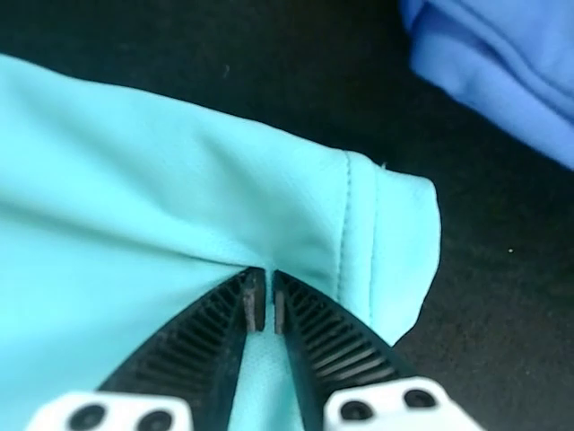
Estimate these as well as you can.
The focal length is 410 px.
[request] Give me the range from the camera to the spot at (59, 284).
Options: 260 millimeters | 58 millimeters | 550 millimeters | 123 millimeters
[reply] 123 millimeters
[request] Calculate the distance from the spot at (182, 195) to the spot at (395, 90).
Options: 122 millimeters | 70 millimeters
[reply] 70 millimeters
[request] Depth reading at the spot at (182, 195)?
Options: 553 millimeters | 55 millimeters | 119 millimeters | 256 millimeters
[reply] 119 millimeters
[request] Estimate the distance that separates the spot at (456, 304) and the spot at (253, 373).
Options: 69 millimeters | 142 millimeters
[reply] 69 millimeters
[request] Give the depth of the spot at (456, 304) relative to the camera.
Options: 133 millimeters | 496 millimeters | 319 millimeters | 206 millimeters
[reply] 133 millimeters
[request] How far from the camera would you say the spot at (253, 373) is?
Options: 948 millimeters | 127 millimeters | 485 millimeters | 248 millimeters
[reply] 127 millimeters
[request] How far does the camera sit from the spot at (79, 329)?
Options: 300 millimeters | 125 millimeters | 193 millimeters | 464 millimeters
[reply] 125 millimeters
